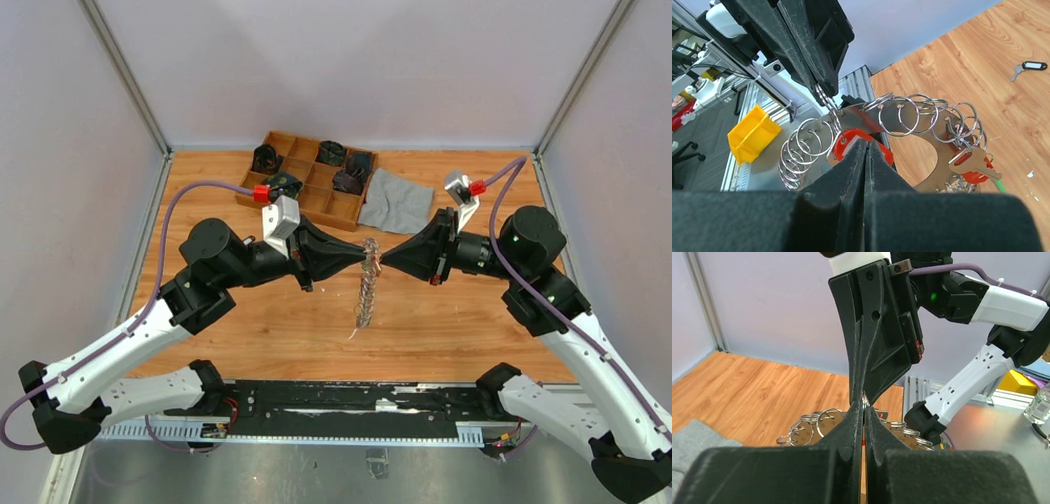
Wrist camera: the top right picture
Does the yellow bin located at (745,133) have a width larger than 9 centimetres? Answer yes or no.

yes

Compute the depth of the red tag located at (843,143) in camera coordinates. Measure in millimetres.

Approximately 160 millimetres.

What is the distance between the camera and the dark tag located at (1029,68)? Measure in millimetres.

It's 579 millimetres away.

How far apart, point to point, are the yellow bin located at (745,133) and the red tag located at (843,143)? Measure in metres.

roughly 0.870 metres

